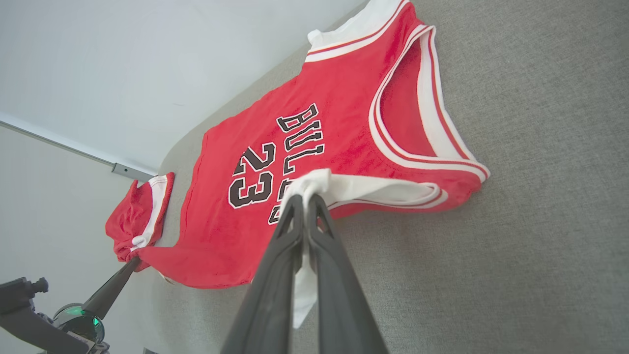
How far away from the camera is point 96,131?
0.84 meters

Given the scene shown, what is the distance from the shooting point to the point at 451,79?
20.8 centimetres

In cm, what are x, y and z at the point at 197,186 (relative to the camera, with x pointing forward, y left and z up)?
(41.6, 20.1, -1.9)

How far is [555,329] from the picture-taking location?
136mm

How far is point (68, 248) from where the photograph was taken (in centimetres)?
79.3

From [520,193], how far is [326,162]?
0.16 meters

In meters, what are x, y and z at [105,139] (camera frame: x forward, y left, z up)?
(0.885, 0.782, 0.133)

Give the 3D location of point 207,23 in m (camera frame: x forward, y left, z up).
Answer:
(0.518, 0.231, 0.332)

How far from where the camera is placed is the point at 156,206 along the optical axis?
1.621 feet

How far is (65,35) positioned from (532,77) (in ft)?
2.85

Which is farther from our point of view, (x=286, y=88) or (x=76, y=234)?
(x=76, y=234)

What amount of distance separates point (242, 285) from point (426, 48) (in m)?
0.32

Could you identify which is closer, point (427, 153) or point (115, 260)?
point (427, 153)

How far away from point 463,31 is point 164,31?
0.60 m

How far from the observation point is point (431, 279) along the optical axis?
0.18 metres

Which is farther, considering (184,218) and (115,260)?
(115,260)

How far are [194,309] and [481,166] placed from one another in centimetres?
38.9

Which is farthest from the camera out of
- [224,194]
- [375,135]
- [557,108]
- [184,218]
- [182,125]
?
[182,125]

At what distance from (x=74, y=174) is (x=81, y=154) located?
87mm

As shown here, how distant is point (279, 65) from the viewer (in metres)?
0.44

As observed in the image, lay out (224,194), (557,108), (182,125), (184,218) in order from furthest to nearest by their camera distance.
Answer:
(182,125) → (184,218) → (224,194) → (557,108)

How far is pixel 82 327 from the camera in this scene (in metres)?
0.26

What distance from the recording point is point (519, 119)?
16.9 centimetres
